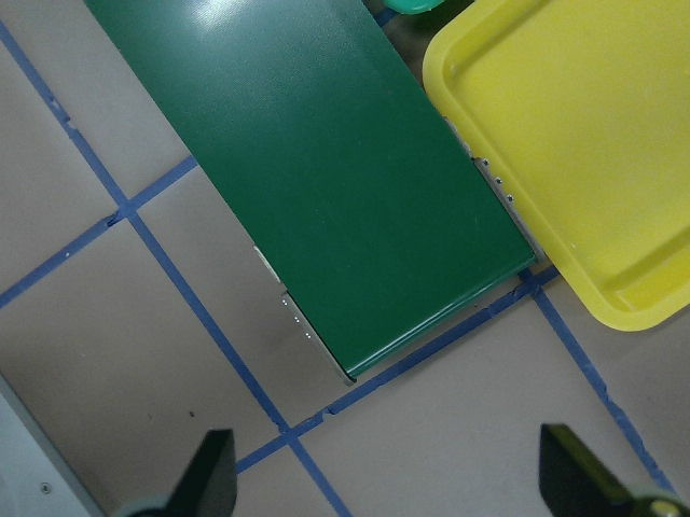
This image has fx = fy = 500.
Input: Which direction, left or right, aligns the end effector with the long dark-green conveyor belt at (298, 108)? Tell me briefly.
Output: Measured against the claw, the long dark-green conveyor belt at (298, 108) lies left.
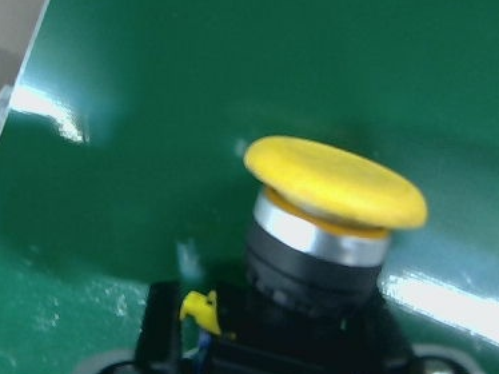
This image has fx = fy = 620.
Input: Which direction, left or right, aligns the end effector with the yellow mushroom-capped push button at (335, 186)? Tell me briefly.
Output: Measured against the claw, the yellow mushroom-capped push button at (335, 186) lies right.
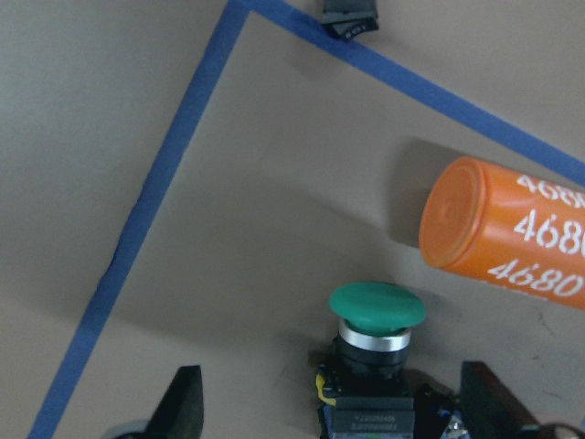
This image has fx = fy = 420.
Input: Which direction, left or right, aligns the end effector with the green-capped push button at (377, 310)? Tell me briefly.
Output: Measured against the claw, the green-capped push button at (377, 310) lies right.
